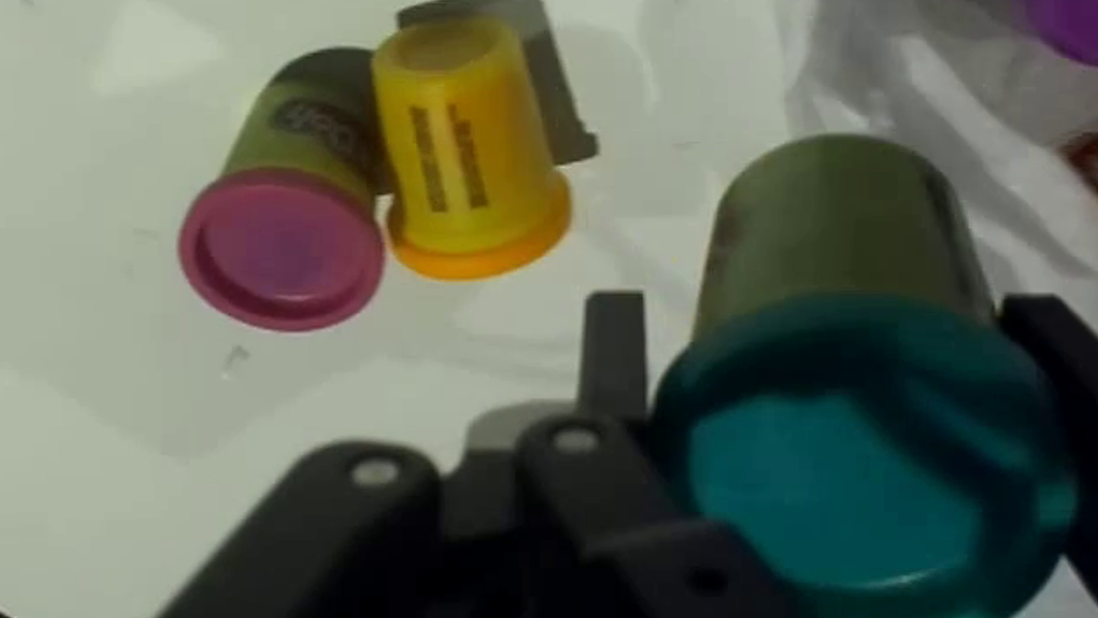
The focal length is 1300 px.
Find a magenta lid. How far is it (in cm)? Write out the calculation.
Pixel: (275, 236)
Edges: (191, 205), (370, 295)
Size in pixels = √((370 − 191)² + (295 − 205)²) = 200 px
Actual size ≈ 4.9 cm
Depth = focal length × actual size / size in pixels = 1300 × 4.9 / 200 = 31.9 cm
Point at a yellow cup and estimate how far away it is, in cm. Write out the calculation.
Pixel: (480, 215)
Edges: (459, 19), (485, 277)
Size in pixels = √((485 − 459)² + (277 − 19)²) = 259 px
Actual size ≈ 6.6 cm
Depth = focal length × actual size / size in pixels = 1300 × 6.6 / 259 = 33.1 cm
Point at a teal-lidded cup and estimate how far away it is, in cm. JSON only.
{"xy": [858, 436], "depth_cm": 14.2}
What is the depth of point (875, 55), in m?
0.255
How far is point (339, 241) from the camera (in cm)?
32.4
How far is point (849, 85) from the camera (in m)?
0.244
